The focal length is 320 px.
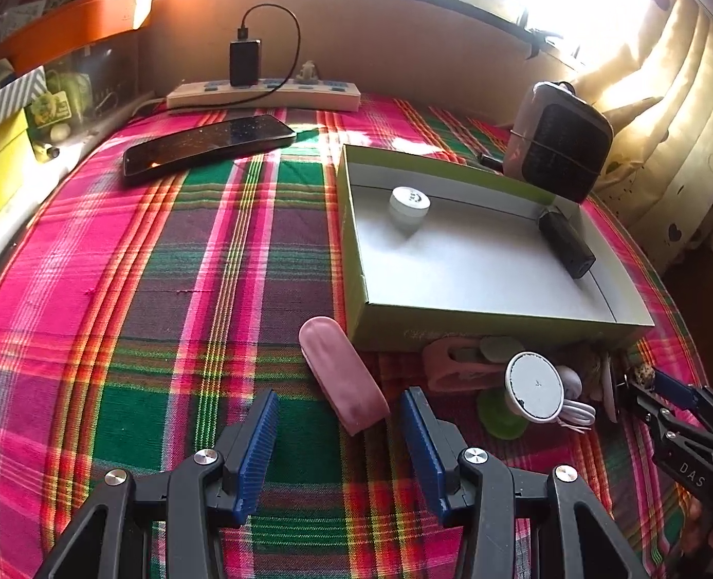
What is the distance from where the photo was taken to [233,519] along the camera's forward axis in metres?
0.057

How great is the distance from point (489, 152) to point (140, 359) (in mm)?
445

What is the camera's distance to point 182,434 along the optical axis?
0.349ft

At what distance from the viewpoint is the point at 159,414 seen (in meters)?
0.109

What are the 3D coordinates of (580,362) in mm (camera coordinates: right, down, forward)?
(130, 39, 145)

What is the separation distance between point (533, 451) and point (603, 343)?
98 millimetres

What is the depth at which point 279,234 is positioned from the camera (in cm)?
18.9

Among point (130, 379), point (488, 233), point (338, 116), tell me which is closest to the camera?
point (130, 379)

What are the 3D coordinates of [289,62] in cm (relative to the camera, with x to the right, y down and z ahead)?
(-10.5, -38.4, 42.3)

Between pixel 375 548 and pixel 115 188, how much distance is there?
0.300 meters

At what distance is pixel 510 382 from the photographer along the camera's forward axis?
0.115m

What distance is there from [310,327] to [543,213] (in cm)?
23.9

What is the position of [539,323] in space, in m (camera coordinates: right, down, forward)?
(0.090, 0.015, 0.137)

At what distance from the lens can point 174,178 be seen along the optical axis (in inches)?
8.42

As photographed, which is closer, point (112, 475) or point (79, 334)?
point (112, 475)

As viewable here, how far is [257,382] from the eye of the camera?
12.8cm

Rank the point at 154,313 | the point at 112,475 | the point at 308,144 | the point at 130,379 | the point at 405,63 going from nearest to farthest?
the point at 112,475 → the point at 130,379 → the point at 154,313 → the point at 308,144 → the point at 405,63

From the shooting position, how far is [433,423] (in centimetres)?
9.2

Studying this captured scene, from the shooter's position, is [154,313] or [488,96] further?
[488,96]

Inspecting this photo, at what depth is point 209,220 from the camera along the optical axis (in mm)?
189

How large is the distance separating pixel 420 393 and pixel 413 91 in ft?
1.775

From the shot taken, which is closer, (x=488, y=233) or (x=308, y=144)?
(x=488, y=233)

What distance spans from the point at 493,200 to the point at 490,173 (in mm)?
27
